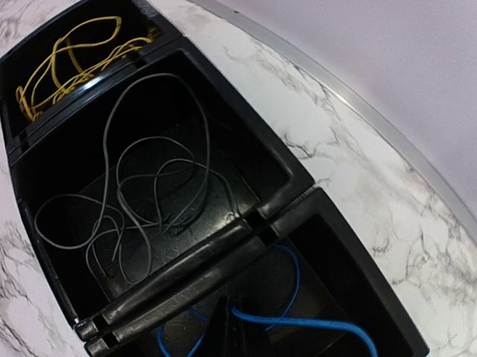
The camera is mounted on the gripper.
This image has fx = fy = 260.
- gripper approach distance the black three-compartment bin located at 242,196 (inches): 4.1
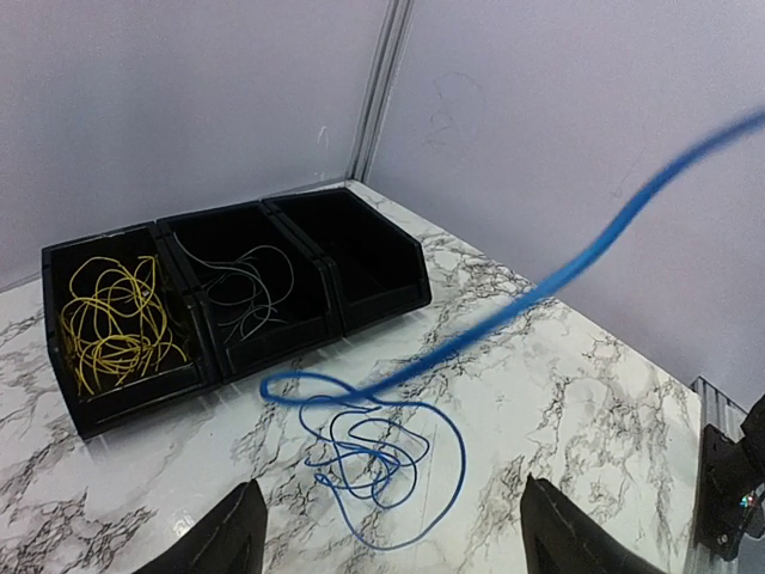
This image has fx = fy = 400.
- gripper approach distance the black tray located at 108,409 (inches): 4.4
